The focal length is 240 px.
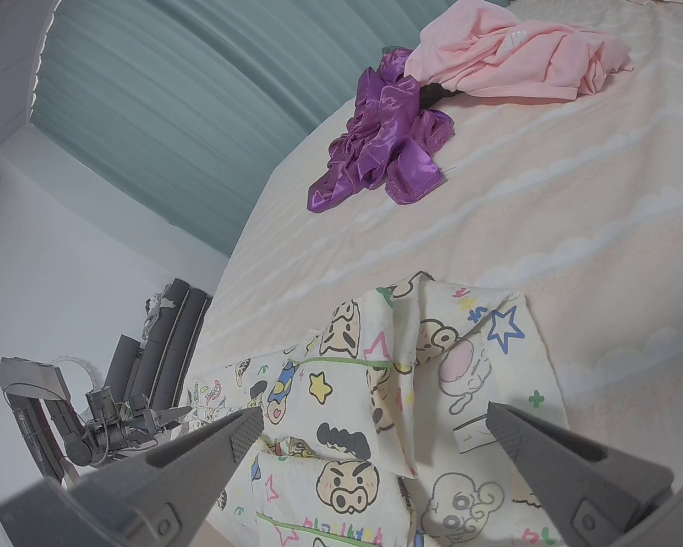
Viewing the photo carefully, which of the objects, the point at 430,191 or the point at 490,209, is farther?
the point at 430,191

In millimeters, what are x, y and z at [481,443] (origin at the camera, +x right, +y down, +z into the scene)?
(71, 88, 92)

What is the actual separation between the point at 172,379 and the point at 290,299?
73.49 inches

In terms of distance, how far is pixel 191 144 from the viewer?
4.795 feet

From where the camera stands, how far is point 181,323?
176.2cm

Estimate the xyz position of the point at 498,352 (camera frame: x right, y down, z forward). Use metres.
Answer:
(0.088, 0.044, 0.112)

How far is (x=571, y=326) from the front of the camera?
0.09 m

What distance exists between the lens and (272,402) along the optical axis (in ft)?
0.62

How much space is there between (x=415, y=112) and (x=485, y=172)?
18.4 centimetres

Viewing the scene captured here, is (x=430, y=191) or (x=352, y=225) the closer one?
(x=430, y=191)

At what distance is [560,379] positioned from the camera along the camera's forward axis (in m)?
0.08

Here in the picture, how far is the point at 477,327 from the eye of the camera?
12.8 centimetres

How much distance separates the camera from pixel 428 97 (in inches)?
12.90

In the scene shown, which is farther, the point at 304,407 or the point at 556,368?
the point at 304,407

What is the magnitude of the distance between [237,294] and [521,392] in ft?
1.85

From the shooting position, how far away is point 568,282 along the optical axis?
9.8cm

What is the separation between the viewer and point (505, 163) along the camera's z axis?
174 millimetres

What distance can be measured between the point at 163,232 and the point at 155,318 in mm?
779

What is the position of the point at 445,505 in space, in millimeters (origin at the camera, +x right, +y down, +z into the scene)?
(52, 123, 83)

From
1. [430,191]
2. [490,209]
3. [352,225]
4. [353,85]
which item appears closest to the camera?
[490,209]

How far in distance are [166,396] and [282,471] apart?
194.1cm

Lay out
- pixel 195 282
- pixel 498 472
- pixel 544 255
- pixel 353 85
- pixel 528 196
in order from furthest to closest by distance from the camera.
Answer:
pixel 195 282, pixel 353 85, pixel 528 196, pixel 544 255, pixel 498 472

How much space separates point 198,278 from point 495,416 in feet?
7.87
